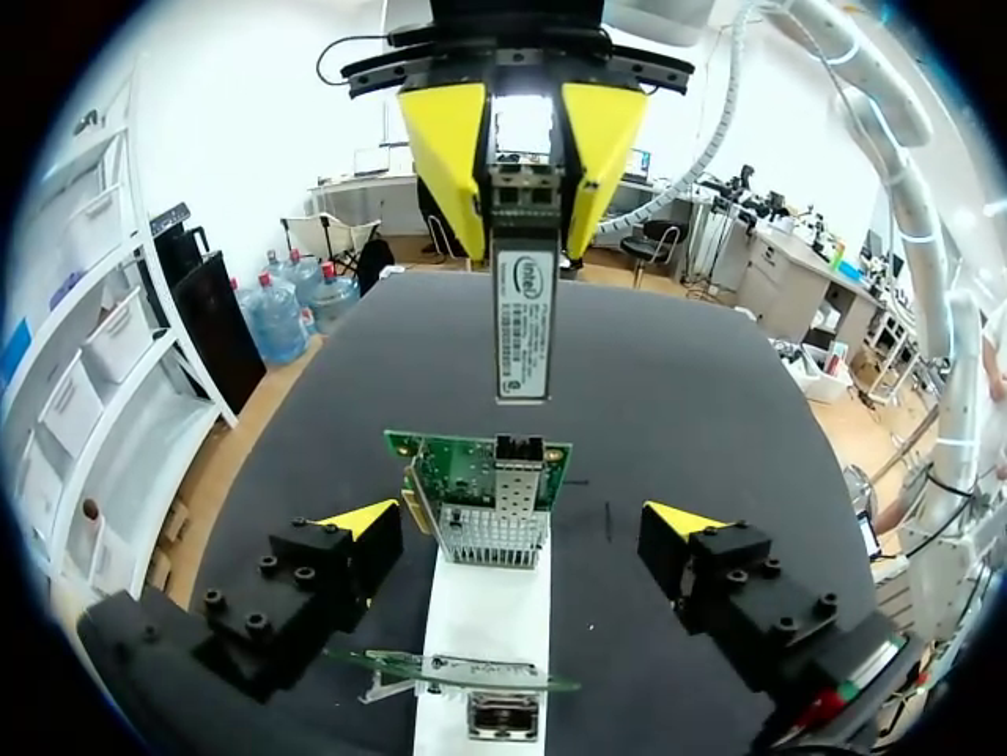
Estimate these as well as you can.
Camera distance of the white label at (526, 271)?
7 centimetres
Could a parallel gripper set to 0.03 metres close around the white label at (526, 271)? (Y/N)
Y
